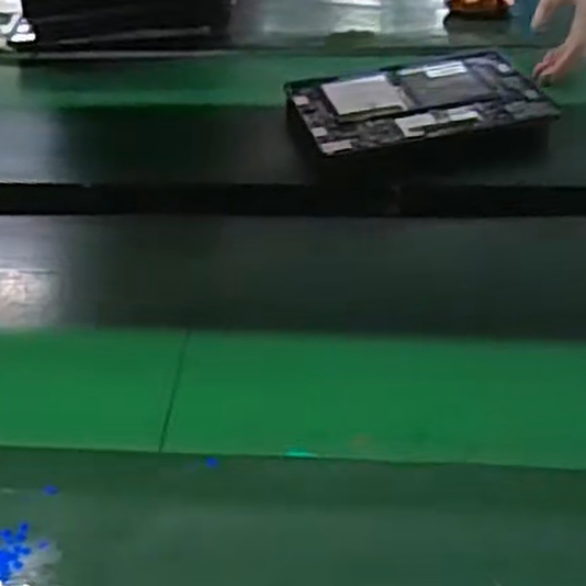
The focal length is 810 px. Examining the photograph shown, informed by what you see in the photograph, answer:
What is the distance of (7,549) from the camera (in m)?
0.507

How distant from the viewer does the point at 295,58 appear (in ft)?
3.627

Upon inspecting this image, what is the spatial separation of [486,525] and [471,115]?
0.490 m

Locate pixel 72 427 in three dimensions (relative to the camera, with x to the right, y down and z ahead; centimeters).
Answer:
(-16.4, 10.1, 58.9)

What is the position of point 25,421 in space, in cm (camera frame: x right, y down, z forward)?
(-20.0, 9.7, 59.2)

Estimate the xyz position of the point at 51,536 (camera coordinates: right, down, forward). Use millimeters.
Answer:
(-160, 161, 515)

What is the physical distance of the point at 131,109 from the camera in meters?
1.098

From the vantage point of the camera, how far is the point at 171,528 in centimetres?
50.8

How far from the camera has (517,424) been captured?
598 mm

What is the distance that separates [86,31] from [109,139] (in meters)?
0.132

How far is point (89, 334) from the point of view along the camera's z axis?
67.4 cm

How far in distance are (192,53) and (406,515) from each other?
0.772m

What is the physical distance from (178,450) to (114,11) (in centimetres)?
69.2

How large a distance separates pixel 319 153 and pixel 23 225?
303mm

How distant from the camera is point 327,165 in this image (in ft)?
2.781

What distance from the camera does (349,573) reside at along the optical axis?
0.489 metres

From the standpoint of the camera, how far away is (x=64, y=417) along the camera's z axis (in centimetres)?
59.8
